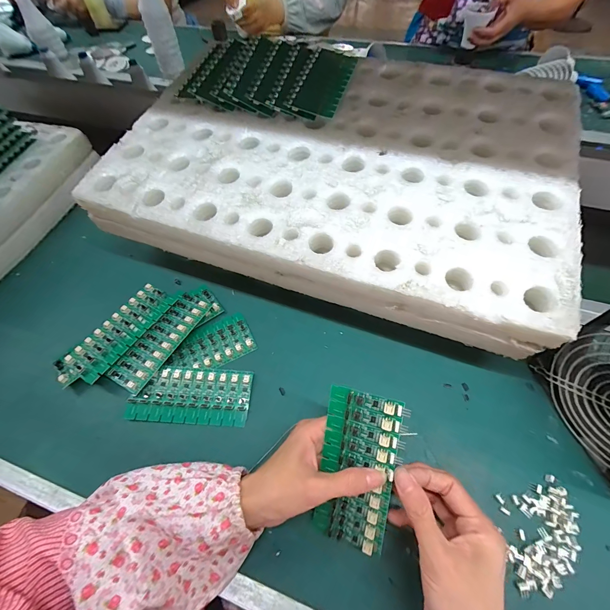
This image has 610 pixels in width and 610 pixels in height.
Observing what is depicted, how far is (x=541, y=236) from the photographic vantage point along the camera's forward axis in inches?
11.67

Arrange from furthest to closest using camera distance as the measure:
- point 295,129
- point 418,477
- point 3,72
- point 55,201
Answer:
point 3,72 → point 55,201 → point 295,129 → point 418,477

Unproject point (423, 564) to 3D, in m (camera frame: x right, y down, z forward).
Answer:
(0.085, 0.186, 0.211)

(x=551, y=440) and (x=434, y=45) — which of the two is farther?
(x=434, y=45)

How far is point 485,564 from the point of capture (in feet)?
0.668

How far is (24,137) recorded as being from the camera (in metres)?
0.531

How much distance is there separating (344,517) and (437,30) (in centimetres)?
118.8

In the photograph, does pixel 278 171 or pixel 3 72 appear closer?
pixel 278 171

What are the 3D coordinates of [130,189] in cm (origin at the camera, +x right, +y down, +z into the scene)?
(-21.5, -14.2, 36.2)

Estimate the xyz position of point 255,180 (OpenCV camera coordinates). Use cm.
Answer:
(-5.9, -15.0, 35.6)

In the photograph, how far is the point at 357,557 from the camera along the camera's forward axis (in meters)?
0.271

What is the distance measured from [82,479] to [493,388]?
1.554ft

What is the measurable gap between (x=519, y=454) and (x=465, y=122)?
1.287 ft

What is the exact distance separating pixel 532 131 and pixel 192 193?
0.415 m

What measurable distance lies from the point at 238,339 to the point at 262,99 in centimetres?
32.1

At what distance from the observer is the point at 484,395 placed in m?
0.339

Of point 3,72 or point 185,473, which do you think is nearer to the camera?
point 185,473

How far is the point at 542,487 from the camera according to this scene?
0.288 m

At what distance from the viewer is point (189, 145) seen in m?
0.390

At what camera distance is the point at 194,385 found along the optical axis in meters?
0.349

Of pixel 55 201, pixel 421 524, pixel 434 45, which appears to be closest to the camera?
pixel 421 524

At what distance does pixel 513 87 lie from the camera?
389 millimetres

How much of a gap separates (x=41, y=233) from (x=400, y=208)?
61.5 centimetres
